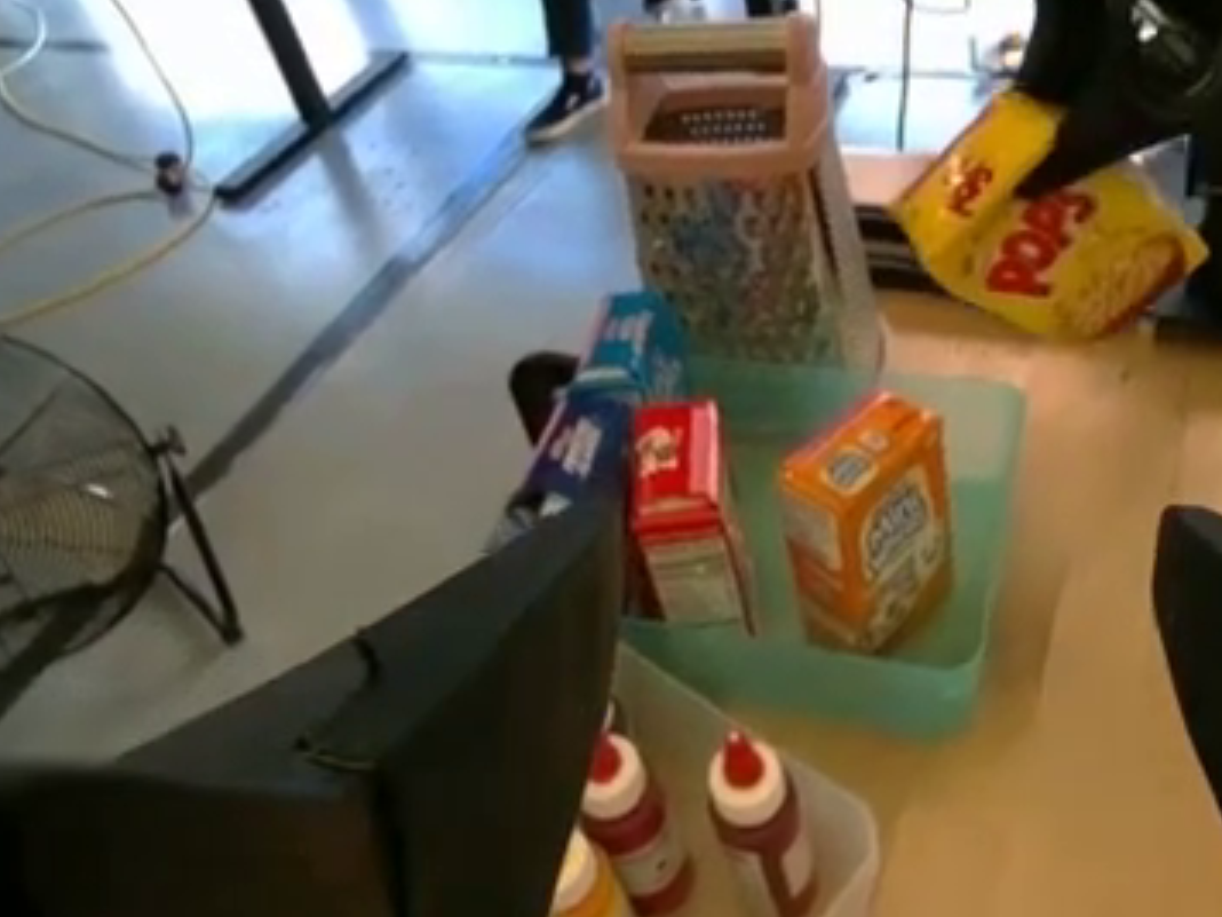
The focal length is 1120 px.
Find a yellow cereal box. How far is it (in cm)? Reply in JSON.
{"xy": [1065, 259], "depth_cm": 47.3}
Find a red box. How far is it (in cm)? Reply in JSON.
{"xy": [684, 530], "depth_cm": 48.6}
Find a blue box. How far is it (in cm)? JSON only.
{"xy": [629, 358], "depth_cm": 55.8}
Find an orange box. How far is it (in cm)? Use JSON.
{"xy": [866, 472], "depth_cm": 48.9}
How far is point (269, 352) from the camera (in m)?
2.301
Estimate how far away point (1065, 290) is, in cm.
48.2
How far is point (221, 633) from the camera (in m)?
1.722
